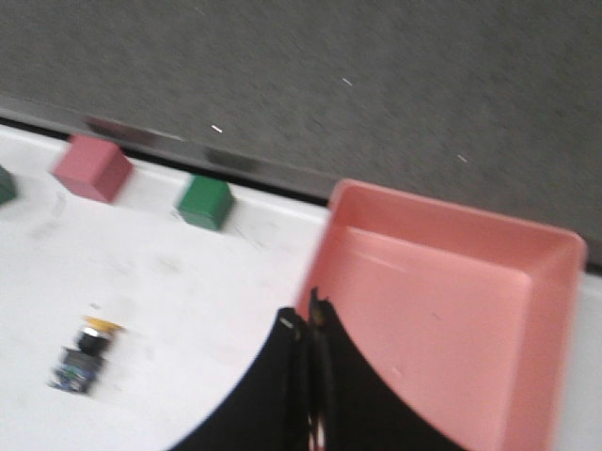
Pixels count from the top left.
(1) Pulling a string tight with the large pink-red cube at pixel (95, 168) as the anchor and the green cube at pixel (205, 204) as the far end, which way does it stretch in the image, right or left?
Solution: right
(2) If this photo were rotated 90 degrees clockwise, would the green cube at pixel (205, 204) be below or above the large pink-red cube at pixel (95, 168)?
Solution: below
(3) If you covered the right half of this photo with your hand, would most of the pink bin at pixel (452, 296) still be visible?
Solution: no
